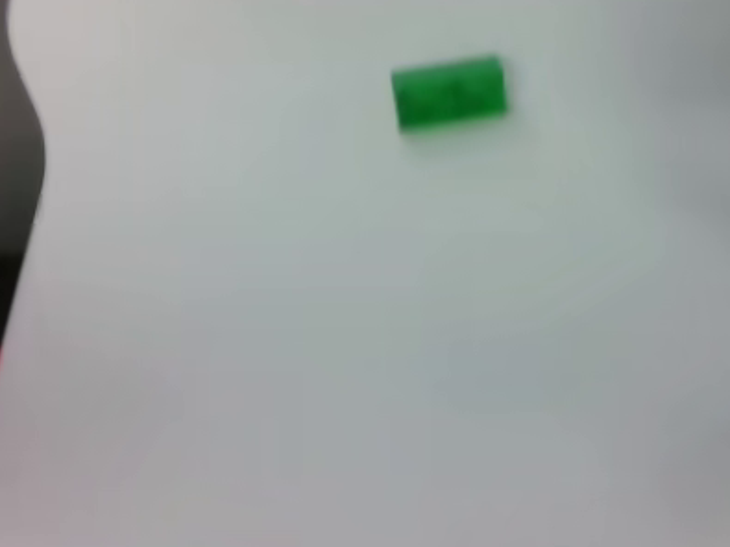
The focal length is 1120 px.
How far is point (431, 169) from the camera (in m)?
0.314
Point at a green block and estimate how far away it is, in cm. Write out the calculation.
Position in the image: (464, 89)
Endpoints: (396, 101), (502, 85)
Apparent size = √((502 − 396)² + (101 − 85)²) = 107 px
Real size ≈ 3.0 cm
Depth = focal length × real size ÷ apparent size = 1120 × 3.0 ÷ 107 = 31.4 cm
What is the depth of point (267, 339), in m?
0.295
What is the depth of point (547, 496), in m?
0.278
